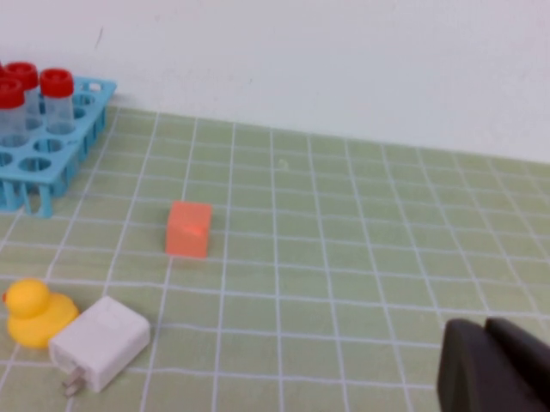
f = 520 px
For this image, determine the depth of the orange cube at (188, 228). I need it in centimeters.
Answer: It's about 46.7 cm away.
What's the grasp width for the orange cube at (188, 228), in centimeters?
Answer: About 3.8 cm across.
